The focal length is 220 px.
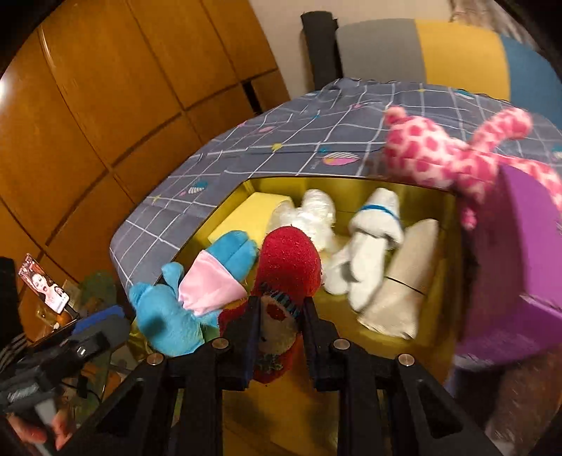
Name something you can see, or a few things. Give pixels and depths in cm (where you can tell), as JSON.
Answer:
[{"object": "gold tray", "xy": [443, 333], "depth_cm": 11.6}, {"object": "purple box", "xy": [520, 267]}, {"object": "white sock", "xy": [365, 256], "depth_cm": 17.5}, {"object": "beige roll", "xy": [400, 281], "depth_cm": 15.6}, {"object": "phone", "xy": [44, 293]}, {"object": "pink spotted plush giraffe", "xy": [443, 151], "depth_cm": 15.0}]

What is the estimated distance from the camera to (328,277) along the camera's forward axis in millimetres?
191

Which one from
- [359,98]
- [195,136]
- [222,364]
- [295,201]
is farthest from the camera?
[195,136]

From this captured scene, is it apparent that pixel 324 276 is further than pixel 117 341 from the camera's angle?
Yes

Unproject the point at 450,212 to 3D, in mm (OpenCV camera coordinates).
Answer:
(165, -32, 157)

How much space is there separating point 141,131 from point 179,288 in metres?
0.75

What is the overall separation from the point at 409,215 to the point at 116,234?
2.386ft

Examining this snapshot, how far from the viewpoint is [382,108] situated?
429 mm

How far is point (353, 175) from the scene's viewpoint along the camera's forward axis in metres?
0.30

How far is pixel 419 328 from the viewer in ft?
0.46

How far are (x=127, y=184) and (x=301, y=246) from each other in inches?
31.13

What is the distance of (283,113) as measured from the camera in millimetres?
645

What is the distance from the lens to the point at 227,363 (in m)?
0.07

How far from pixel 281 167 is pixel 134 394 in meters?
0.40

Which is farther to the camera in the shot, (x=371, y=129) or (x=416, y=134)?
(x=371, y=129)

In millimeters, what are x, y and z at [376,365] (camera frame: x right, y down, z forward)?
(37, 46, 68)

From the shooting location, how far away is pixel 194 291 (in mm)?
192

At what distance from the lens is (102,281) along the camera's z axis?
0.37m
